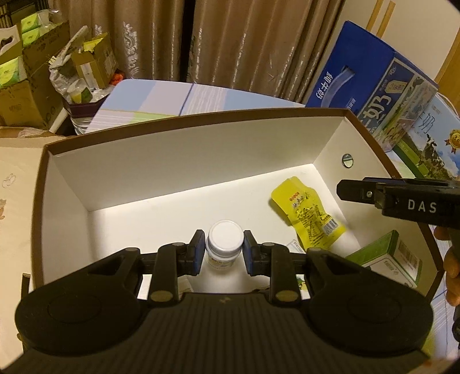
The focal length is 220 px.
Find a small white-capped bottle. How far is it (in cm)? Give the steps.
Position in the image: (225, 244)
Opposite edges: (206, 240), (241, 248)
Size in the image = √((241 − 206)² + (248 − 240)²) = 36 px
Physical size ≈ 2.3 cm
Depth = focal length × physical size ÷ size in the image = 220 × 2.3 ÷ 36 = 14.1 cm
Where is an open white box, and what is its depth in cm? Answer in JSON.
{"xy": [178, 160], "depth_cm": 21.0}
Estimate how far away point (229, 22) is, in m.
0.974
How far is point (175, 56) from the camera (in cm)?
111.4
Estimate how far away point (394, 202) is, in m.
0.102
